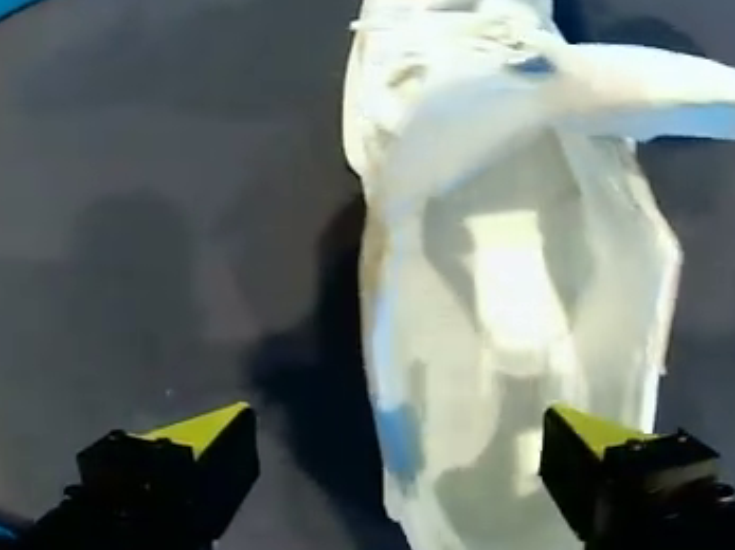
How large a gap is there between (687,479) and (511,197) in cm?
14.9

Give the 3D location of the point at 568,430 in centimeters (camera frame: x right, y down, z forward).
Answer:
(4.6, 3.7, 9.3)

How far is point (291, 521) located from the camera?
0.661 ft

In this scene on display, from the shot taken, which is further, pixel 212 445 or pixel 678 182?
pixel 678 182

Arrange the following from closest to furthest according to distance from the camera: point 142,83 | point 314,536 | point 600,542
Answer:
point 600,542, point 314,536, point 142,83

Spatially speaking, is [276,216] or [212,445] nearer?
[212,445]

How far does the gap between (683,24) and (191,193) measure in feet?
1.073

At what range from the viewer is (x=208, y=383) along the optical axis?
0.685 ft

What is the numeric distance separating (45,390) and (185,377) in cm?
10.5

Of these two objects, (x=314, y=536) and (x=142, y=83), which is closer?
(x=314, y=536)

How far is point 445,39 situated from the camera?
0.119 meters

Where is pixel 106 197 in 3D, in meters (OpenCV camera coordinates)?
(-0.148, -0.040, 0.220)

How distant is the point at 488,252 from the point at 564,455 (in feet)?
0.366

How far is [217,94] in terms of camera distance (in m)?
0.221

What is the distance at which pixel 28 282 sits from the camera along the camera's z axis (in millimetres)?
219

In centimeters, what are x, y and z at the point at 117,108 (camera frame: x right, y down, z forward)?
(-15.1, -9.5, 22.5)

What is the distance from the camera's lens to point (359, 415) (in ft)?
0.672

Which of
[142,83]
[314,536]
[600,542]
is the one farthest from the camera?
[142,83]

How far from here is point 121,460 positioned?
69 millimetres

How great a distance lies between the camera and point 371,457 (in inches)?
7.98

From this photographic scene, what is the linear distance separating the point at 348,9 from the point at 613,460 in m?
0.246

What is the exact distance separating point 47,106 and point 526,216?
30.2cm

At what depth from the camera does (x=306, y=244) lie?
0.212m
